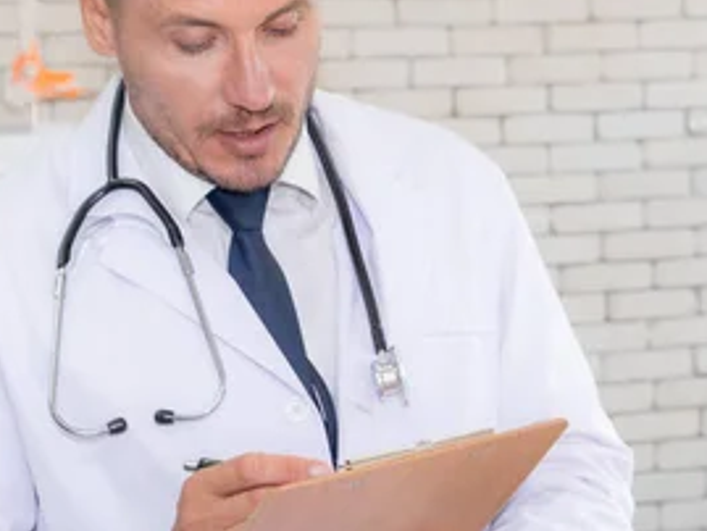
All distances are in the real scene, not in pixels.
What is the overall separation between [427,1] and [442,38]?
104 millimetres

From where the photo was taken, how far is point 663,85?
5.92 m

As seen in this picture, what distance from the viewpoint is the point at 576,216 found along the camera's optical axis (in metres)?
5.87

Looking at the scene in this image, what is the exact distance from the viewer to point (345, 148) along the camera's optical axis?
7.53ft

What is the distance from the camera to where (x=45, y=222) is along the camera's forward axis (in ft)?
7.22

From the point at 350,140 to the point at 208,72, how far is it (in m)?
0.22

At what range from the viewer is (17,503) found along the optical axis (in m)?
2.14

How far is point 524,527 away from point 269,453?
0.34 meters

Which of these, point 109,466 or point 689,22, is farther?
point 689,22

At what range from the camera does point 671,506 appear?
5.93 meters

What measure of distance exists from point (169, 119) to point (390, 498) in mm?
566

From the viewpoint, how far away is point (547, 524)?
85.4 inches

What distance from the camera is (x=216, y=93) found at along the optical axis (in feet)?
7.05

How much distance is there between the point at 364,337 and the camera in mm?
2203

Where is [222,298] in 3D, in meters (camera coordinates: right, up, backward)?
(-0.13, -0.03, -2.18)

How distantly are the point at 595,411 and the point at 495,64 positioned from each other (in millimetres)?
3563

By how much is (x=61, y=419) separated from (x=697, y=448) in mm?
4052

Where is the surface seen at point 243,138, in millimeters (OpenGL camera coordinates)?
(-108, 125, -2172)

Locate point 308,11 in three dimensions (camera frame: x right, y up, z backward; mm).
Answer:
(-44, 252, -2195)

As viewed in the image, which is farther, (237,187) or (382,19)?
(382,19)
